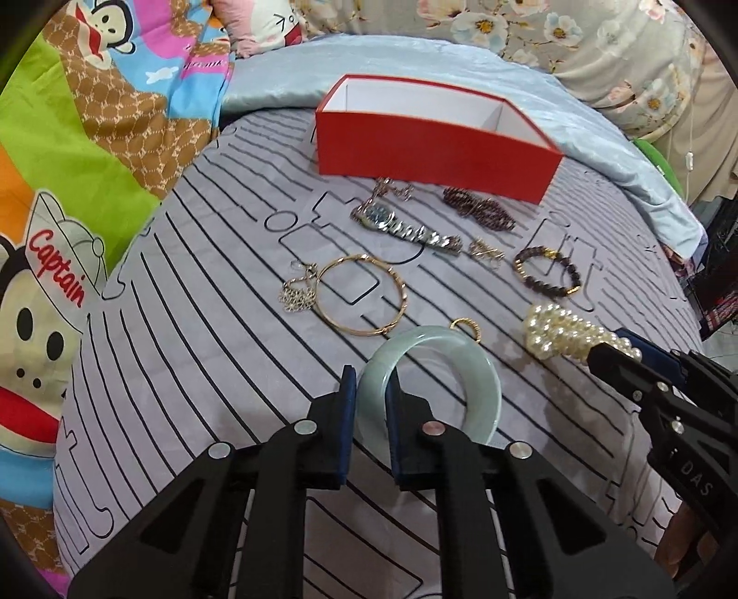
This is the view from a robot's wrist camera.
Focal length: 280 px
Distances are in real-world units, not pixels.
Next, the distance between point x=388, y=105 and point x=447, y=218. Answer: 23.3cm
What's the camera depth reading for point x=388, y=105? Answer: 32.8cm
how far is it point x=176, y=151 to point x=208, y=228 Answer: 24.0cm
